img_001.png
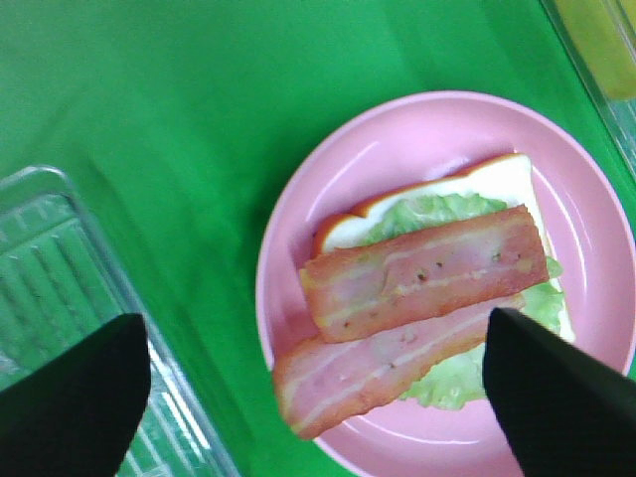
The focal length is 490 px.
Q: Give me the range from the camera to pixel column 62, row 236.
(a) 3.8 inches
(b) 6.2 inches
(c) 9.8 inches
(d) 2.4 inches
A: (c) 9.8 inches
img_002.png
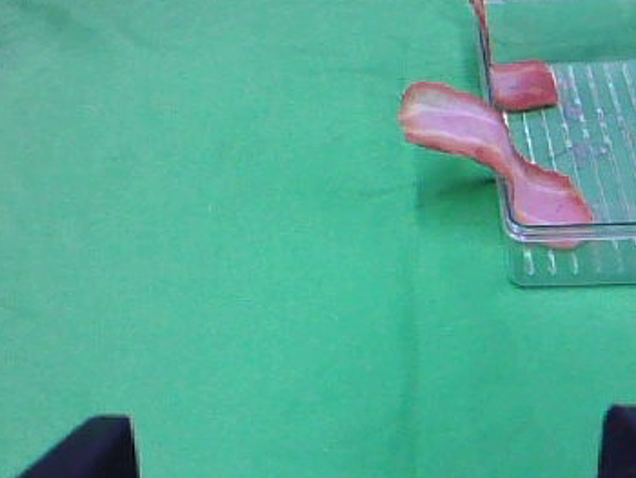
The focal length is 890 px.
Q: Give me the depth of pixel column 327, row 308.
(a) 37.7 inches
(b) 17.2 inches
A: (b) 17.2 inches
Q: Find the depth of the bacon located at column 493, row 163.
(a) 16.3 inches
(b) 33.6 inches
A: (a) 16.3 inches
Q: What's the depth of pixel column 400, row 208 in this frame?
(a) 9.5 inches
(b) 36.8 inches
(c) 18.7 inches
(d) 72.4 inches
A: (c) 18.7 inches
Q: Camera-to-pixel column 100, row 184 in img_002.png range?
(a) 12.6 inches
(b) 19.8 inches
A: (b) 19.8 inches
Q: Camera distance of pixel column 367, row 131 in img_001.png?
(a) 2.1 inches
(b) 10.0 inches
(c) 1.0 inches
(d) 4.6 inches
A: (b) 10.0 inches
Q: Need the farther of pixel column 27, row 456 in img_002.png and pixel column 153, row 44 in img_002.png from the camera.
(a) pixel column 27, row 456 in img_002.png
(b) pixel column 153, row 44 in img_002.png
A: (b) pixel column 153, row 44 in img_002.png
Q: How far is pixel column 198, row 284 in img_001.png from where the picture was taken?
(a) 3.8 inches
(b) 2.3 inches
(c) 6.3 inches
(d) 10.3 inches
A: (d) 10.3 inches
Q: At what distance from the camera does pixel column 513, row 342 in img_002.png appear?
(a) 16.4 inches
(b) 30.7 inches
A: (a) 16.4 inches
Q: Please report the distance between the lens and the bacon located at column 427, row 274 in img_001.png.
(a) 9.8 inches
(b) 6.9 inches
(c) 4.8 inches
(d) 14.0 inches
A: (a) 9.8 inches
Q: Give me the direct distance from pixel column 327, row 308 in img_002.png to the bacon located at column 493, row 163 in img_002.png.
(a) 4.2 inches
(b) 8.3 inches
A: (a) 4.2 inches
